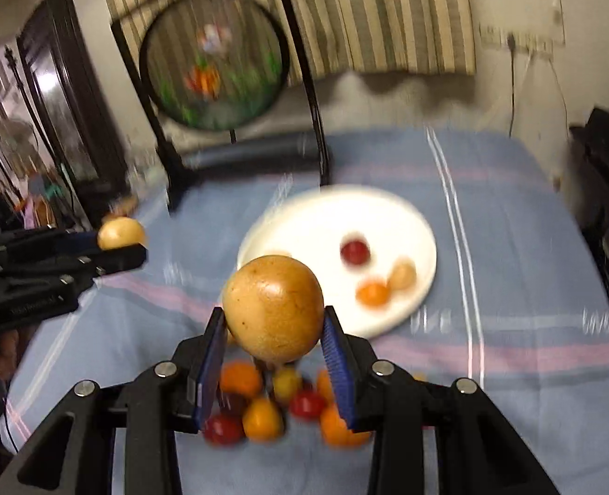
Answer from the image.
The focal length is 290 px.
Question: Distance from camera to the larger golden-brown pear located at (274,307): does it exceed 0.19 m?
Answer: No

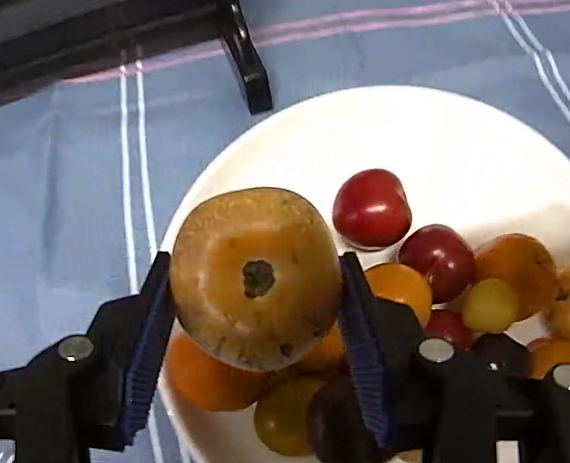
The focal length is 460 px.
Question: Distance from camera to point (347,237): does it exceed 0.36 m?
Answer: No

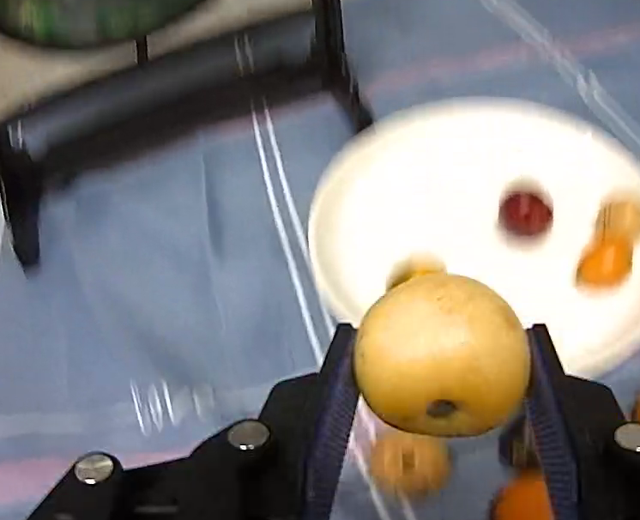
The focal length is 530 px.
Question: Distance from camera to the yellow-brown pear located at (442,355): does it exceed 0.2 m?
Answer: No

